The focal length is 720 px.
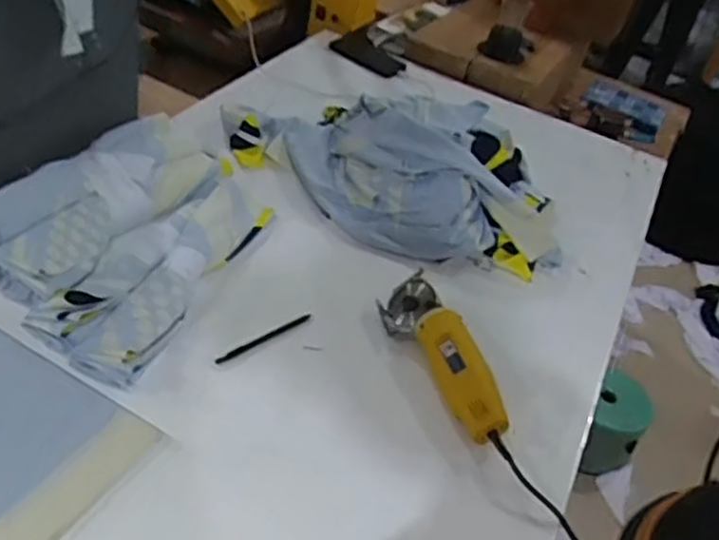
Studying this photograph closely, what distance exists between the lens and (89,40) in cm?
98.0

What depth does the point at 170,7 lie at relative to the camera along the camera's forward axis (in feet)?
5.60

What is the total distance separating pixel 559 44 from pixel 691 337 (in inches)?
41.31

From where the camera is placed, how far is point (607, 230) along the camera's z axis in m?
1.18

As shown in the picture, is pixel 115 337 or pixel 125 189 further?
pixel 125 189

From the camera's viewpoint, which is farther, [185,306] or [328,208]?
[328,208]

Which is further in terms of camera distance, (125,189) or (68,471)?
(125,189)

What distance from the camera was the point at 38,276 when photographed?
814mm

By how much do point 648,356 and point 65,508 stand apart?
1.75 m

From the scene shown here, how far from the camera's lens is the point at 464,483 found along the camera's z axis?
29.53 inches

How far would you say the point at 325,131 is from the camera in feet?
3.82

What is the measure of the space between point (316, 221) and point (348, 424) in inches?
14.90

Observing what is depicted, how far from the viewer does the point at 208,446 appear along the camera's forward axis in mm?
759

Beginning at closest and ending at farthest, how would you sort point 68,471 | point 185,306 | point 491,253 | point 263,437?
point 68,471 < point 263,437 < point 185,306 < point 491,253

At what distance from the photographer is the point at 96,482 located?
27.62 inches

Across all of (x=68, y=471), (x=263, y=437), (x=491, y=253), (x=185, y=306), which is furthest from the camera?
(x=491, y=253)

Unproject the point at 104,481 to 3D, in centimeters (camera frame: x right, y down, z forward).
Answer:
(-24.8, 20.6, 70.5)

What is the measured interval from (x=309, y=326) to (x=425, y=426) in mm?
200

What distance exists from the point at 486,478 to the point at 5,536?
46.0 centimetres

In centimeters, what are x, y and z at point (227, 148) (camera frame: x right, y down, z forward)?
(-21.4, -19.7, 117.5)

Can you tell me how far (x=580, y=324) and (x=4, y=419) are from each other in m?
0.74

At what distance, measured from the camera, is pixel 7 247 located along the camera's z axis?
82.3 cm

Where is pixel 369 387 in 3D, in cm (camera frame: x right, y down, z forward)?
(1.2, 13.6, 84.1)
